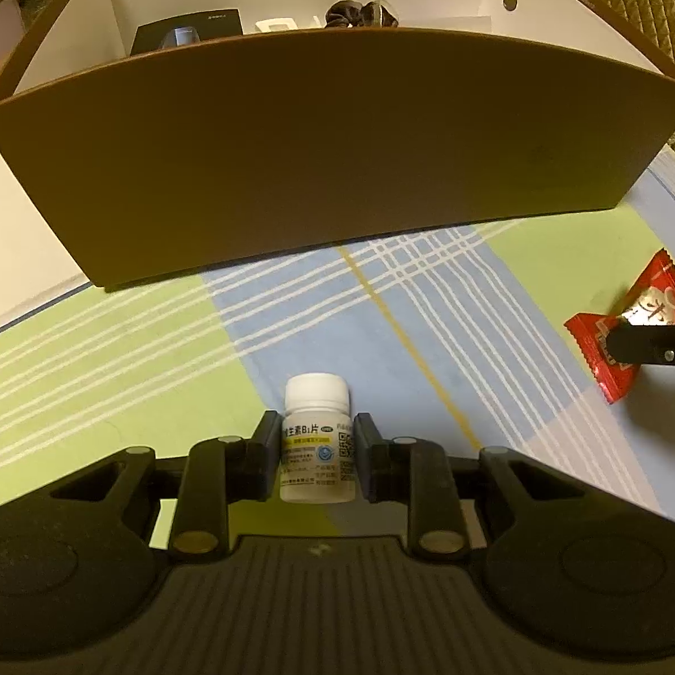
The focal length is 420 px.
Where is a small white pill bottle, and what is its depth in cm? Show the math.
Position in the image: (316, 443)
Edges: (317, 373), (317, 503)
Apparent size = 503 − 373 = 130 px
Physical size ≈ 4.7 cm
Depth = focal length × physical size ÷ apparent size = 420 × 4.7 ÷ 130 = 15.2 cm
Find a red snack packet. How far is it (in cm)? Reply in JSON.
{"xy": [658, 298], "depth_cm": 16.0}
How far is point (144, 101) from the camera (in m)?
0.11
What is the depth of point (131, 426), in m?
0.17
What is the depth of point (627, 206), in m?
0.25
